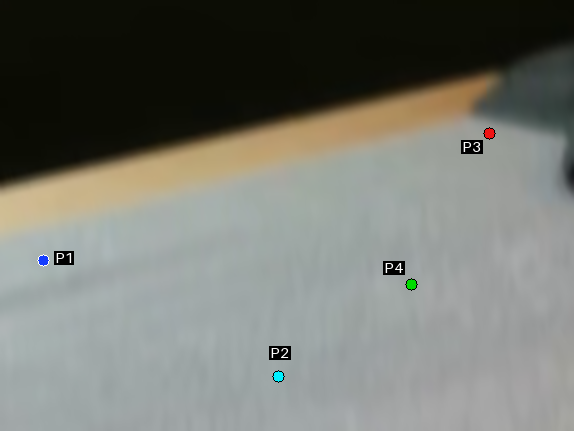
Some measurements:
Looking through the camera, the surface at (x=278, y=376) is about 0.558 meters away.
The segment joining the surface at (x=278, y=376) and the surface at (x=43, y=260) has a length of 0.158 meters.
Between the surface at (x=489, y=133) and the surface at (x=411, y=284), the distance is 0.141 meters.
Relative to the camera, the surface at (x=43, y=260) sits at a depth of 0.643 meters.
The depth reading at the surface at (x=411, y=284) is 0.605 meters.
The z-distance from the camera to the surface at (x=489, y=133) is 0.708 meters.
